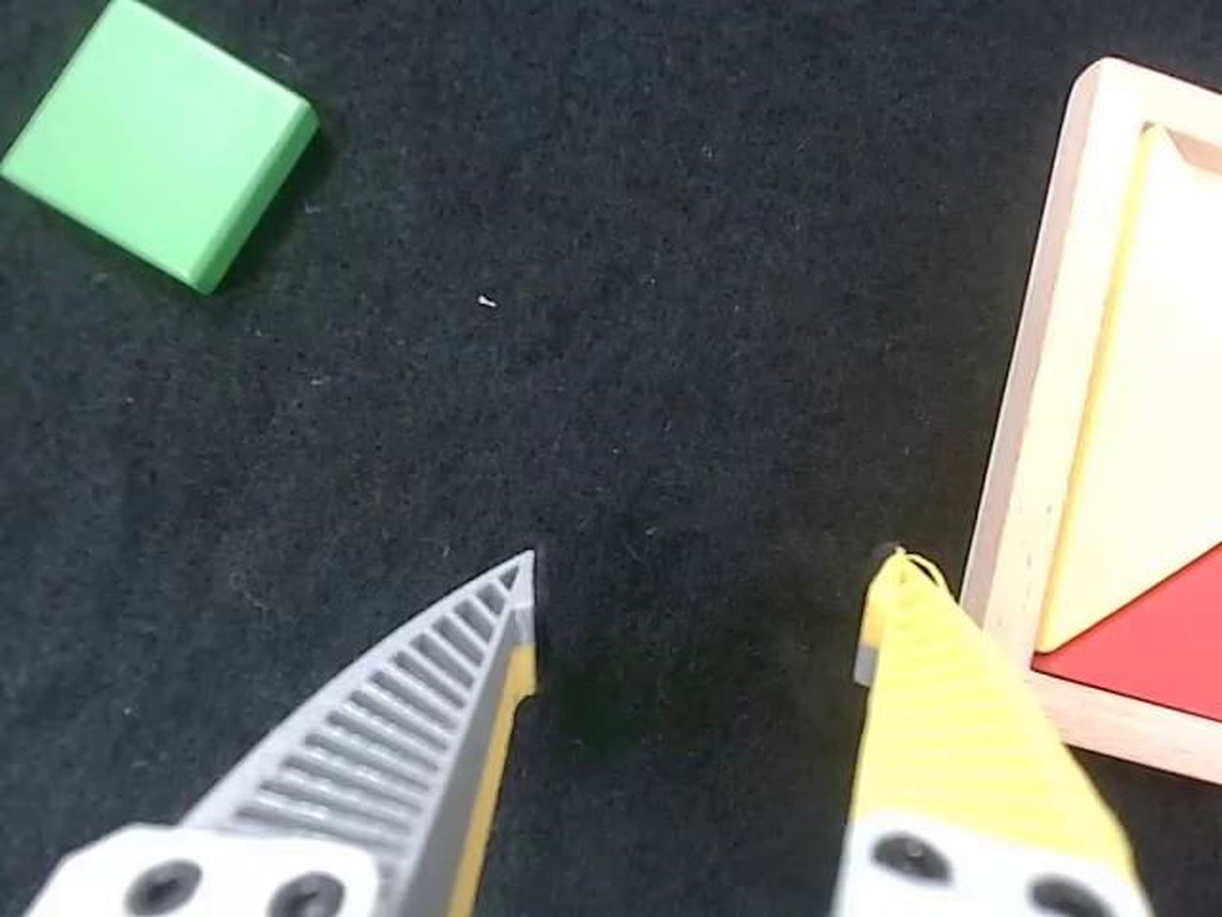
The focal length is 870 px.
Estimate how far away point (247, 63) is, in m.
0.151
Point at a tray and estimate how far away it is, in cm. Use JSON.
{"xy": [1032, 480], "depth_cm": 15.0}
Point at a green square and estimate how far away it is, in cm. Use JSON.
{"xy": [163, 140], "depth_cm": 14.1}
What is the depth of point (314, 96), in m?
0.152
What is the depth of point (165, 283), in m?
0.146
